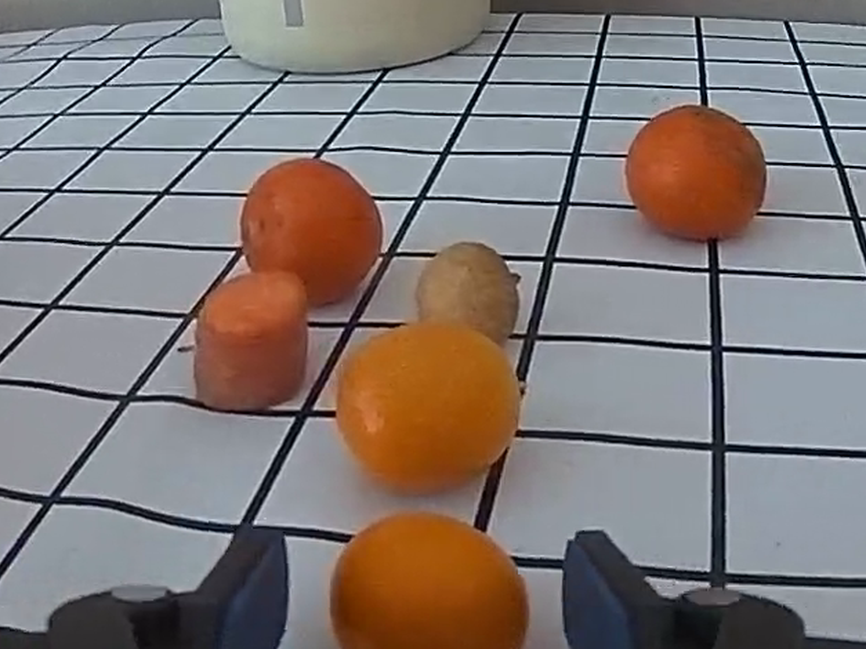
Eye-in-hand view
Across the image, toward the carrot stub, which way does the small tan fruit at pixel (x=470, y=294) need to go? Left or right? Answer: left
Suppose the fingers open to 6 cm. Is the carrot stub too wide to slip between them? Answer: nope
